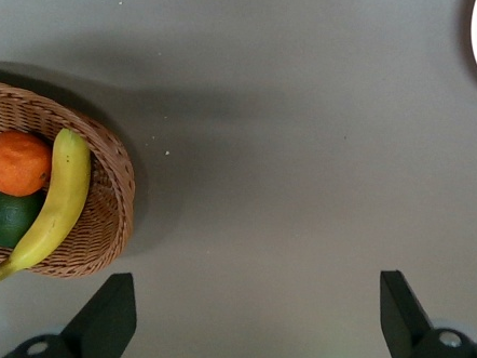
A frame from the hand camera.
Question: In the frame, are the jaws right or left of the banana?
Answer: right

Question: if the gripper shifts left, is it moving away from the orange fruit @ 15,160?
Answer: no

